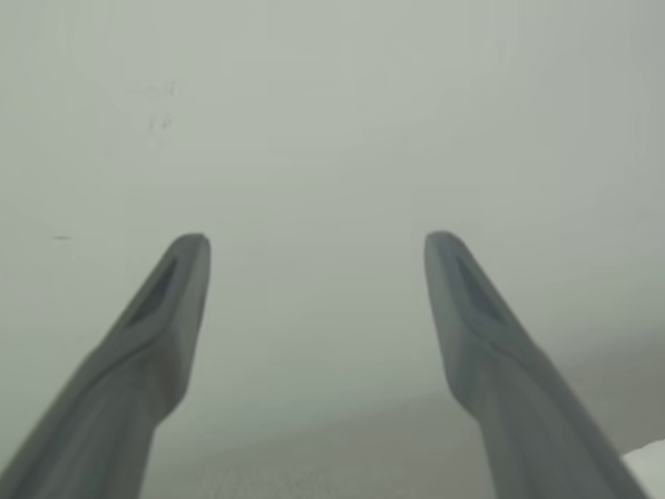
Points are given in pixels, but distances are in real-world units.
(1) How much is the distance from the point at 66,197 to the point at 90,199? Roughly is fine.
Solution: I get 2cm.
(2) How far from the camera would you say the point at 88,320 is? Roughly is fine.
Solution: Maybe 54cm.
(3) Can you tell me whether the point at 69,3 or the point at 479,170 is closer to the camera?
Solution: Looks like the point at 69,3.
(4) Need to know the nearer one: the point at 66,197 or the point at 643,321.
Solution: Pretty sure it's the point at 66,197.
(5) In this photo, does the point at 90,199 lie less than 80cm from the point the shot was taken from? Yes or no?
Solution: Yes
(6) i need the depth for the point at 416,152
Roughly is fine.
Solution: Close to 57cm.
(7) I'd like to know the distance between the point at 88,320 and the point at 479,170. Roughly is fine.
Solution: About 44cm apart.
